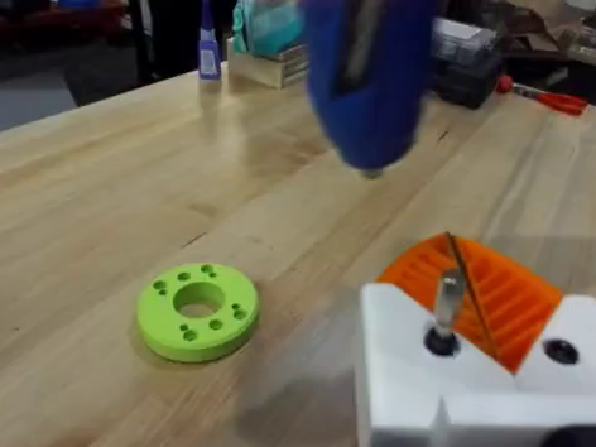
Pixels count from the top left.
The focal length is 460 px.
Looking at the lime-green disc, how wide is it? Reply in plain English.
From the image, the width of the lime-green disc is estimated at 8.7cm.
